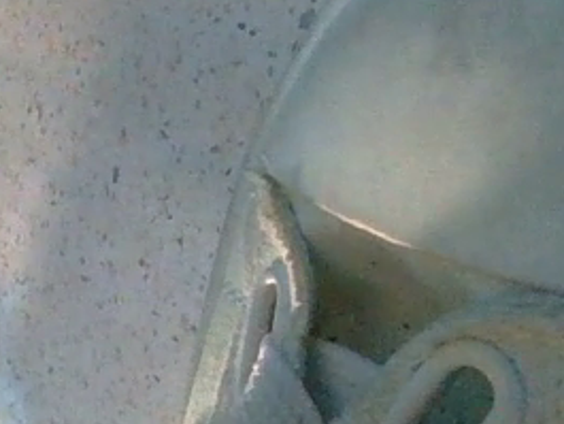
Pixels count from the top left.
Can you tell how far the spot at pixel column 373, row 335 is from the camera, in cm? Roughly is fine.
11
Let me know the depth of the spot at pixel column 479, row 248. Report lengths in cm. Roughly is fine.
10
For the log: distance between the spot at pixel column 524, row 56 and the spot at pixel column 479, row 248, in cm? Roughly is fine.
2
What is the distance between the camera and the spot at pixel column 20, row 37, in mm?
299
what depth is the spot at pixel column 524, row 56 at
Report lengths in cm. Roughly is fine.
9
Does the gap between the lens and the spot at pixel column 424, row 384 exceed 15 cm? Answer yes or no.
No.
